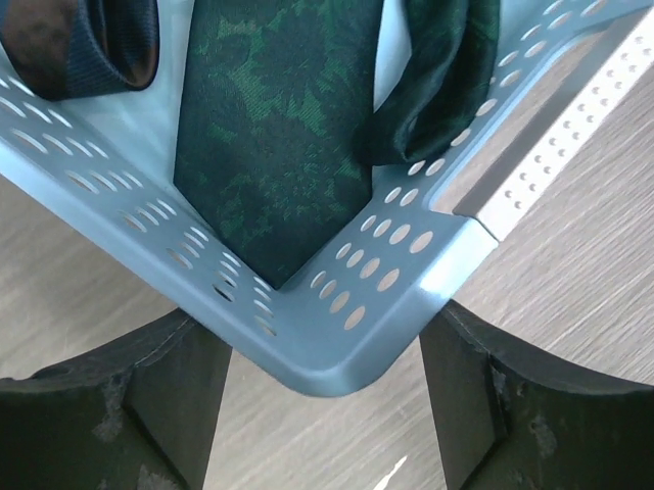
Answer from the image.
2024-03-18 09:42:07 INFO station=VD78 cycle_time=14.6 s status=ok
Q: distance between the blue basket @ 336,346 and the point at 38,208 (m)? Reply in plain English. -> 0.141 meters
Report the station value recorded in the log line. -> VD78
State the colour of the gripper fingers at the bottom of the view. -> Black or very dark grey
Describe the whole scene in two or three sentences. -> A light blue plastic basket with perforated sides holds dark fabric items that look like neckties, one of them with a green floral pattern. Two dark gripper fingers reach in from the bottom of the view, on either side of the basket's corner. Everything is above a greyish surface with a wood-like grain.
